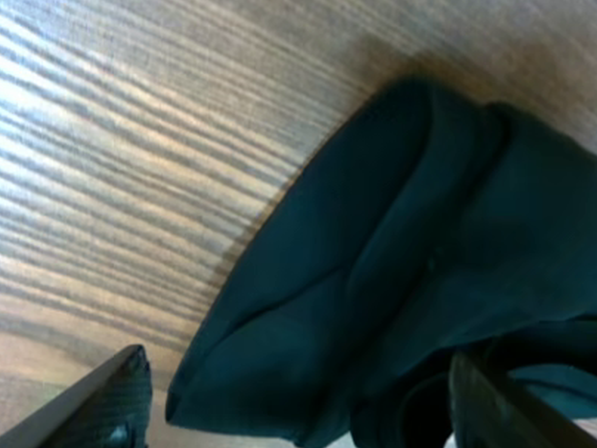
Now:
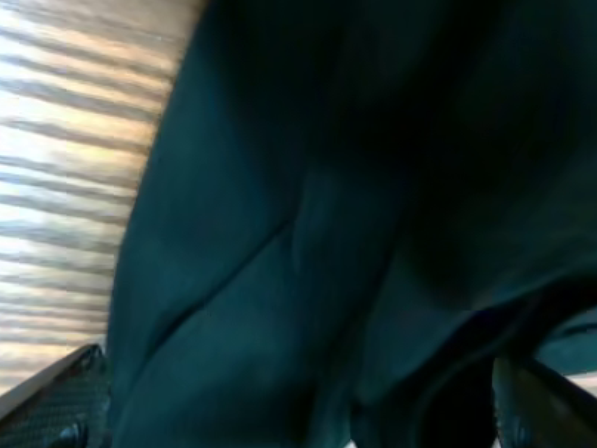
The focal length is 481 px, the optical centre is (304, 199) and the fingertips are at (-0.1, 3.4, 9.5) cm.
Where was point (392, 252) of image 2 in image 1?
[409, 295]
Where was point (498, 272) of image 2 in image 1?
[467, 319]
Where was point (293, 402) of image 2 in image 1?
[310, 397]
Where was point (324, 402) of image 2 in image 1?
[335, 398]
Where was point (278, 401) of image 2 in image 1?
[299, 395]
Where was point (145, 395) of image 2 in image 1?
[215, 365]
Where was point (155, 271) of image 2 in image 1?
[254, 277]
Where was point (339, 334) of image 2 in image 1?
[354, 350]
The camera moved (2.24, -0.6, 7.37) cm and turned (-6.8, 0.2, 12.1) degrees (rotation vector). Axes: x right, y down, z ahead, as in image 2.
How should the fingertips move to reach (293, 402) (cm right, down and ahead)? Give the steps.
Same point in image 1: (310, 397)
Lens distortion: small
With the camera's turn undone = (310, 397) rotated by (6.8, -0.2, -12.1) degrees = (342, 328)
Shift in y = 328 - 402 = -74 px
Pixels from centre = 328 - 199 = 129 px
Depth = (focal length * move down - pixels from centre * move ahead) / shift = (481 * (-0.6) - 129 * 7.37) / (-74) = (-288.6 - 950.73) / (-74) = -1239.33 / (-74) = 16.7 cm
Right of the camera = (x - centre x) * depth / focal length = (293 - 304) * 16.7 / 481 = -0.4 cm
Down from the camera = (y - centre y) * depth / focal length = (402 - 199) * 16.7 / 481 = 7.0 cm
Offset = (right, down, depth) - fingertips = (-0.4, 7.0, 16.7) - (-0.1, 3.4, 9.5) = (-0.3, 3.6, 7.2) cm
Is that point where the fingertips would close? no
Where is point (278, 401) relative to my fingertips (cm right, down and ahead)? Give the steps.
Same point in image 1: (299, 395)
Lens distortion: small
With the camera's turn undone = (299, 395) rotated by (6.8, -0.2, -12.1) degrees = (331, 329)
Shift in y = 329 - 401 = -72 px
Pixels from centre = 329 - 199 = 130 px
Depth = (focal length * move down - pixels from centre * move ahead) / shift = (481 * (-0.6) - 130 * 7.37) / (-72) = (-288.6 - 958.1) / (-72) = -1246.7 / (-72) = 17.3 cm
Right of the camera = (x - centre x) * depth / focal length = (278 - 304) * 17.3 / 481 = -0.9 cm
Down from the camera = (y - centre y) * depth / focal length = (401 - 199) * 17.3 / 481 = 7.3 cm
Offset = (right, down, depth) - fingertips = (-0.9, 7.3, 17.3) - (-0.1, 3.4, 9.5) = (-0.8, 3.9, 7.8) cm
Is that point where the fingertips would close? no
